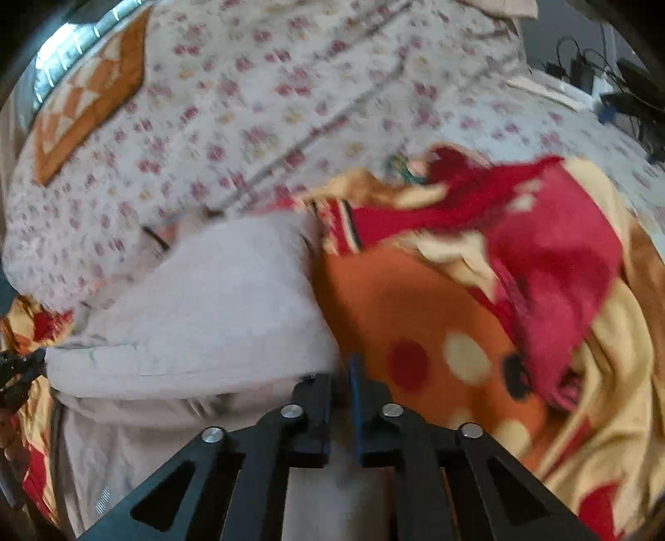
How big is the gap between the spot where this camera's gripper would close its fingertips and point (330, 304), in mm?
74

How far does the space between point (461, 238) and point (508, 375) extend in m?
0.127

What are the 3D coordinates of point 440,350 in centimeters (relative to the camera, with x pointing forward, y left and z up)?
(14.8, -6.6, -3.4)

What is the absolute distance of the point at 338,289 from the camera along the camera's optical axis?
20.6 cm

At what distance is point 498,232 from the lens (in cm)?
16.6

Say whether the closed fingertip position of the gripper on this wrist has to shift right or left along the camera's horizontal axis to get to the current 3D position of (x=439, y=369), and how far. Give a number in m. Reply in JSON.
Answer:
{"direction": "right", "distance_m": 0.061}

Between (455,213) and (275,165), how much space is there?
0.243 metres

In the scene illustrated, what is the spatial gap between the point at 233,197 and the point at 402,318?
11.50 inches

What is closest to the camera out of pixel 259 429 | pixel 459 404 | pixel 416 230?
pixel 259 429

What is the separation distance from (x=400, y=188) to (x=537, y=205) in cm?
16.2

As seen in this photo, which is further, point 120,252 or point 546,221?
point 120,252

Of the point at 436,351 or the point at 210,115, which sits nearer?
the point at 436,351

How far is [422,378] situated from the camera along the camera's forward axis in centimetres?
14.0

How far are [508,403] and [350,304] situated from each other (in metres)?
0.131

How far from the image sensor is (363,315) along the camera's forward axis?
183mm

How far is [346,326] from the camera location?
17.9cm

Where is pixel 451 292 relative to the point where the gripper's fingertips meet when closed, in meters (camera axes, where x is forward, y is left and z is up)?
(0.051, -0.087, 0.039)

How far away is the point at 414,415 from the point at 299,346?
0.064 meters

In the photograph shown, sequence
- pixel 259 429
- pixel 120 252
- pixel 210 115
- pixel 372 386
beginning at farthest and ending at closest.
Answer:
pixel 120 252
pixel 210 115
pixel 372 386
pixel 259 429

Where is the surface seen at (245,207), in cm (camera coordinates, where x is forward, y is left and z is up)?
(34.0, 12.9, 12.6)

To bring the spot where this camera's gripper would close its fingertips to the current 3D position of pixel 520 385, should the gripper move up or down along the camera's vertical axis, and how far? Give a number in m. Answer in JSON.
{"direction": "down", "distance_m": 0.020}

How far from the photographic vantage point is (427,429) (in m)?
0.066

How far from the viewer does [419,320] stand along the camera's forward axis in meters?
0.169

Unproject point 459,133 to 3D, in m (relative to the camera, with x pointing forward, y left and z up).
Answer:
(0.255, -0.160, 0.208)

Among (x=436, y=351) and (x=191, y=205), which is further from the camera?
(x=191, y=205)

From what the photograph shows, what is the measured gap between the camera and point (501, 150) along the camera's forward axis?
20.2 cm

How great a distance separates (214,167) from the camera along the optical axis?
310mm
